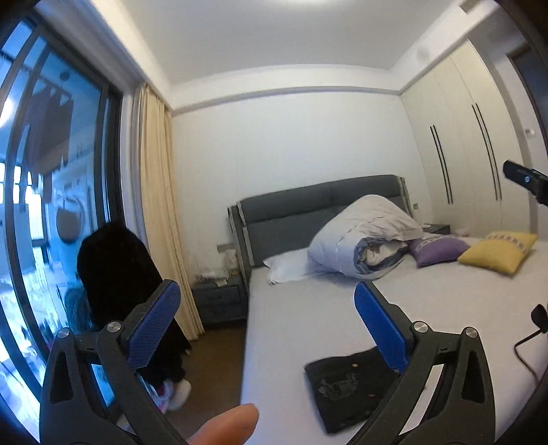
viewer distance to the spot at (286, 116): 91.4 inches
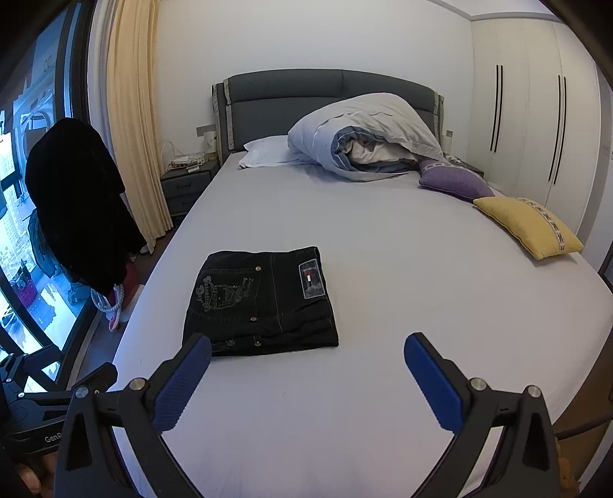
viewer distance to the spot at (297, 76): 58.7 inches
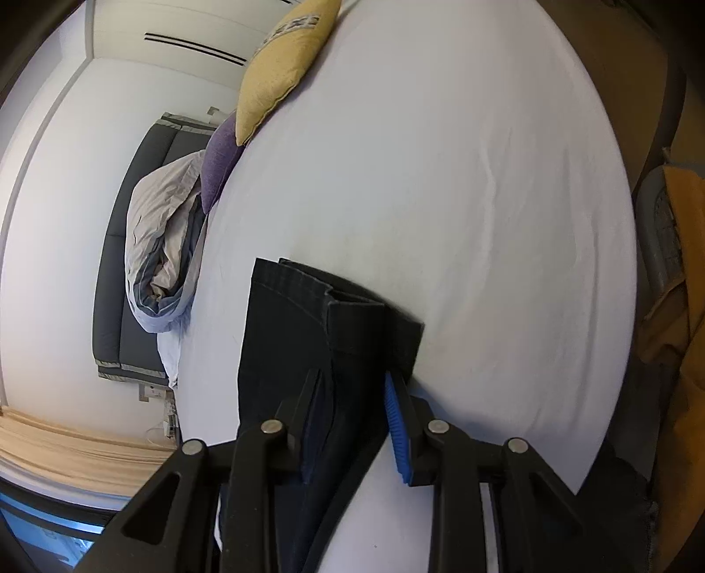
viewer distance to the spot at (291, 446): 2.8 inches
